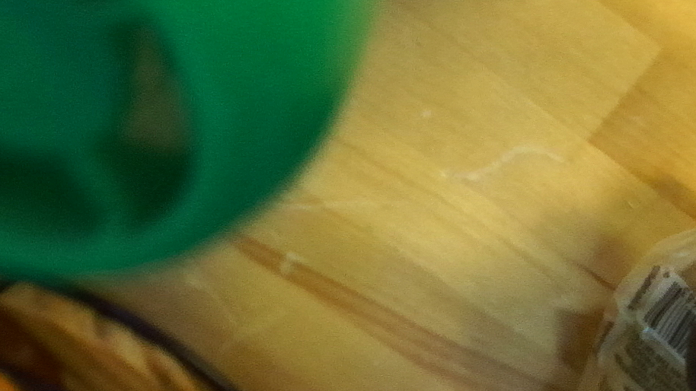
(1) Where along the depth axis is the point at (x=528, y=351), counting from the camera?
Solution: I'd say 22.3 cm.
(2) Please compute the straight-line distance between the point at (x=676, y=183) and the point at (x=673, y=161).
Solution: Somewhere around 0.6 cm.
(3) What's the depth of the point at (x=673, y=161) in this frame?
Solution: Depth: 19.1 cm.
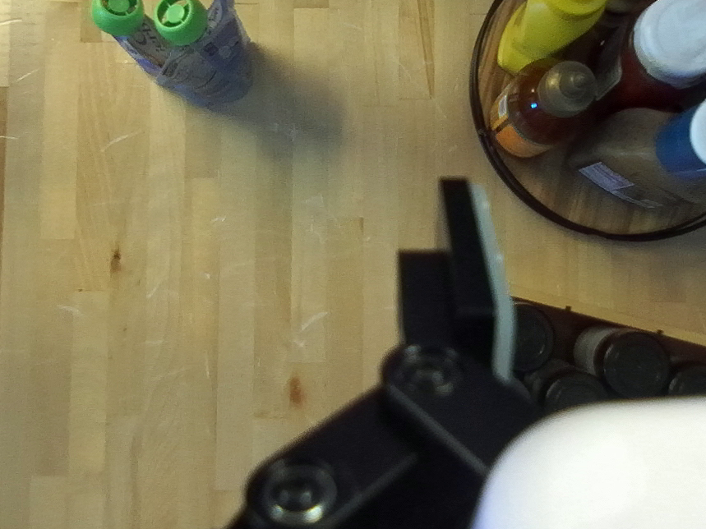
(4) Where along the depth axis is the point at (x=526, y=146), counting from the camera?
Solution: I'd say 58.6 cm.
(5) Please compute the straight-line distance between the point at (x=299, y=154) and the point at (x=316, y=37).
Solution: Somewhere around 9.5 cm.
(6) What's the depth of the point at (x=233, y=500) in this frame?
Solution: Depth: 68.2 cm.
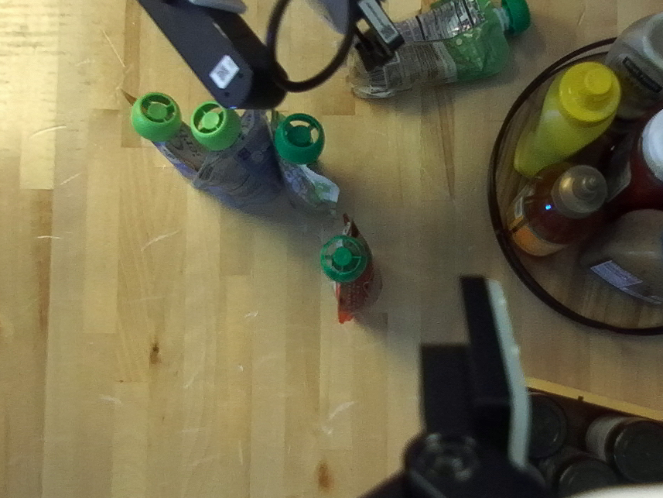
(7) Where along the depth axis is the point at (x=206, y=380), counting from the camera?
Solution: I'd say 68.0 cm.
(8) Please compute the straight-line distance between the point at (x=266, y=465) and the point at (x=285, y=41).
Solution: Somewhere around 35.9 cm.
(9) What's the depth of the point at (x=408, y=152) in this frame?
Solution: Depth: 69.2 cm.
